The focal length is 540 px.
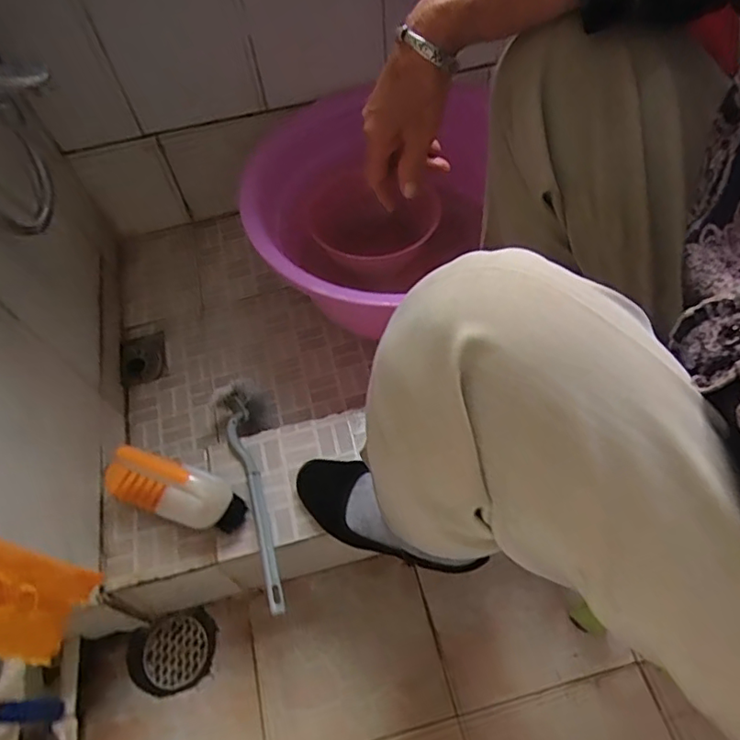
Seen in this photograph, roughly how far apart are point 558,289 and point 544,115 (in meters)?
0.210

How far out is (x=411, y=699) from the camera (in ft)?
2.321

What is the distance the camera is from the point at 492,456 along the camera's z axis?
0.264 meters

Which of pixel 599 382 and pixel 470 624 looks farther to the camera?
pixel 470 624

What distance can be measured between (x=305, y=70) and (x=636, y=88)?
61.2 centimetres

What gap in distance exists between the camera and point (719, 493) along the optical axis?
24.7cm

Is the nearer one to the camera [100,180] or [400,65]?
[400,65]

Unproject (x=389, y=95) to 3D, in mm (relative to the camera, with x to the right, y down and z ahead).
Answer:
(15, -212, 417)

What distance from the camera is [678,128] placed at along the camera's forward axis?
0.389 metres

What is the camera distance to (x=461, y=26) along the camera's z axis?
384mm

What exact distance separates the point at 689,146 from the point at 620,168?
0.050 metres

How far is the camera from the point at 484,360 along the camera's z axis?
0.248 m

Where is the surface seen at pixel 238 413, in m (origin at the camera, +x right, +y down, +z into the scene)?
(-0.186, 0.062, 0.765)

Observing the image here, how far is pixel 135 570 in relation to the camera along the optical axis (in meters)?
0.652

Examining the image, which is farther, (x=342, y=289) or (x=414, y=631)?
(x=414, y=631)

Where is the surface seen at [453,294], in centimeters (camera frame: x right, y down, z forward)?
(4.1, -3.7, 26.7)

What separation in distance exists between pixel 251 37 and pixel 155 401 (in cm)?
52.4

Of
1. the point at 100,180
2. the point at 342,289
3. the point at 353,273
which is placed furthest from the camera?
the point at 100,180

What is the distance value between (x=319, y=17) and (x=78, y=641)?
2.852ft

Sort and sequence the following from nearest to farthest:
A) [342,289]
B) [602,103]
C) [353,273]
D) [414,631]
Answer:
[602,103]
[342,289]
[414,631]
[353,273]

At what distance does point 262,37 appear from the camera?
2.162 feet

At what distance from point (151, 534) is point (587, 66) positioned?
0.670m

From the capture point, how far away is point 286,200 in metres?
0.853
